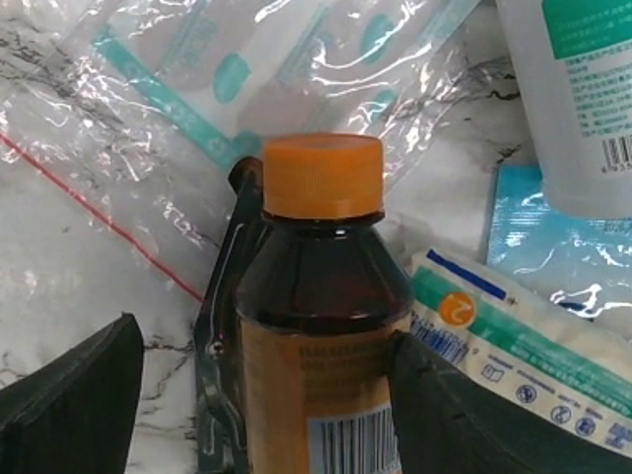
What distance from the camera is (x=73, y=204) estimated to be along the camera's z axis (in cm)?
16.8

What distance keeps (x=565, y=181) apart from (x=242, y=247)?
0.083 metres

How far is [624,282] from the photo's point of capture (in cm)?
19.8

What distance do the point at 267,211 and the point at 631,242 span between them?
0.374 feet

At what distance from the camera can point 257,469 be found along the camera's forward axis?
0.529ft

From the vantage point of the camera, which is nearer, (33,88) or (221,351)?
(33,88)

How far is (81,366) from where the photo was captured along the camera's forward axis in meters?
0.111

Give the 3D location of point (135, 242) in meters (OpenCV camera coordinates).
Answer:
(-0.049, 0.002, 0.173)

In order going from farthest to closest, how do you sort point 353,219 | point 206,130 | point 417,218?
point 417,218
point 206,130
point 353,219

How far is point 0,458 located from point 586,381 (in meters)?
0.156

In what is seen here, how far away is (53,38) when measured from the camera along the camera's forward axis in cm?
15.7

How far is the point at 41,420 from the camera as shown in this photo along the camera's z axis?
88 millimetres

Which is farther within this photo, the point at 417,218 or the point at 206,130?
the point at 417,218

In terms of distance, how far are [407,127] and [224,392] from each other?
0.091 metres

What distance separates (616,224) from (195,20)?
0.132 meters

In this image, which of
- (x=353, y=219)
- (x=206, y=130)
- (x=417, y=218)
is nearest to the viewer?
(x=353, y=219)

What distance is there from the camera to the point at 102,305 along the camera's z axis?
0.579 ft

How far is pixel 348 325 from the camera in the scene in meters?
0.144

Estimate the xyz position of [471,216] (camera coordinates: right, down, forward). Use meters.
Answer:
(0.045, -0.006, 0.189)

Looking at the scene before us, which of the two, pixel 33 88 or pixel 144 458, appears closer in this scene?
pixel 33 88

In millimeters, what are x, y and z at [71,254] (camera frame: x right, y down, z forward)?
(-66, 5, 171)

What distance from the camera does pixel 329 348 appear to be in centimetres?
14.1

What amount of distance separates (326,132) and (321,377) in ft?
0.214
